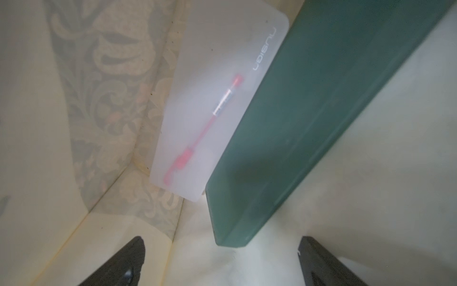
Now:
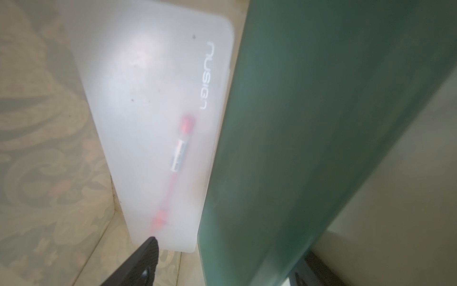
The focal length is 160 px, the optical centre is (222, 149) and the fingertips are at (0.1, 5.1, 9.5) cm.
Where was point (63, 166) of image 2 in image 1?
[122, 100]
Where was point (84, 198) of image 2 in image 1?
[122, 135]
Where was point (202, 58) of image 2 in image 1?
[266, 35]
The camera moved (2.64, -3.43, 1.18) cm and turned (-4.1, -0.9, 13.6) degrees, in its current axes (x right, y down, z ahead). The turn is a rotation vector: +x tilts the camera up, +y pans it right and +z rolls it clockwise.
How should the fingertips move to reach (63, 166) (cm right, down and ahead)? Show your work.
Match in image 1: (122, 100)
Lens distortion: small, but non-square pixels can throw off triangulation
Depth by eye ≈ 12.5 cm
Right of the camera ≈ -12.5 cm
Down from the camera ≈ 1.2 cm
Offset = (right, down, depth) - fingertips = (-12.5, 1.2, 12.5) - (0.1, 5.1, 9.5) = (-12.6, -3.9, 3.0) cm
Would closing now pinch that exact spot? no
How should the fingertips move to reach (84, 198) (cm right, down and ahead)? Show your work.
Match in image 1: (122, 135)
Lens distortion: small, but non-square pixels can throw off triangulation
Depth by eye ≈ 15.1 cm
Right of the camera ≈ -13.0 cm
Down from the camera ≈ 4.3 cm
Offset = (right, down, depth) - fingertips = (-13.0, 4.3, 15.1) - (0.1, 5.1, 9.5) = (-13.1, -0.8, 5.6) cm
Would closing now pinch that exact spot? no
